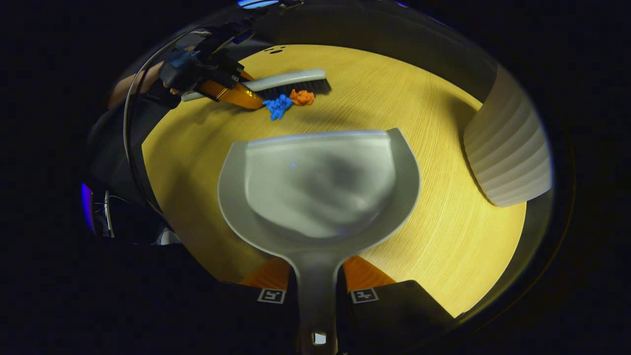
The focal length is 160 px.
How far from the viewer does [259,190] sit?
0.180m

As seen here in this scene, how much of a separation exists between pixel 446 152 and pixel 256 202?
0.926ft

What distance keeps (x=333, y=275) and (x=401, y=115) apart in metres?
0.259

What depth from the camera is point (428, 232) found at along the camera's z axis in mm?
146

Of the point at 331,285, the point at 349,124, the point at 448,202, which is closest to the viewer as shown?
the point at 331,285

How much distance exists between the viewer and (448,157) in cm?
17.4

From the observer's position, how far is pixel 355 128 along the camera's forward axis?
0.680ft

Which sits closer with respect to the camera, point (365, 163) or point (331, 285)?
point (331, 285)

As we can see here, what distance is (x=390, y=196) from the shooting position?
6.24 inches

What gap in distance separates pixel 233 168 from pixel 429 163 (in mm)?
255

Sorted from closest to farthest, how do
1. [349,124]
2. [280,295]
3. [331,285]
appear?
[280,295], [331,285], [349,124]

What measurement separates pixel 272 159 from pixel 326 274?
0.154 m

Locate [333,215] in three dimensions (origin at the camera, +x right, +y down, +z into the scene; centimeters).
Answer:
(1.8, 4.1, 16.4)

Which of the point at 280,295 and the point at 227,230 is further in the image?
the point at 227,230

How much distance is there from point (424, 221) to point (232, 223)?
210mm

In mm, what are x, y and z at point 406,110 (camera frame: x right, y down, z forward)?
(154, -138, 211)

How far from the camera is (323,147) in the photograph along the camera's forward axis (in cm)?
18.5

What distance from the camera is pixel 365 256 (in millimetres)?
151

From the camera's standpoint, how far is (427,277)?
12.3cm

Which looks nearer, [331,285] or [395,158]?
[331,285]

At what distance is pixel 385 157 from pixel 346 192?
6.9 centimetres

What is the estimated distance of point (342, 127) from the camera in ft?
0.693

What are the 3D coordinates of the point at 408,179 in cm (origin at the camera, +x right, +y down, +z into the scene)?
(9.4, -0.2, 14.1)
